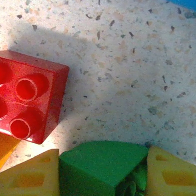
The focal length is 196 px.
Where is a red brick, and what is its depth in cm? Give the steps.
Position in the image: (17, 96)
Edge pixels: (6, 134), (27, 55)
Size in pixels = √((27 - 6)² + (134 - 55)²) = 82 px
Real size ≈ 3.5 cm
Distance from the camera = focal length · real size / size in pixels = 196 · 3.5 / 82 = 8.4 cm
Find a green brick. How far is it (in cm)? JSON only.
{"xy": [100, 163], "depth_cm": 7.6}
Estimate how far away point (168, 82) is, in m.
0.086
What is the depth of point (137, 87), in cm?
8.9
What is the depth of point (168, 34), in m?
0.082
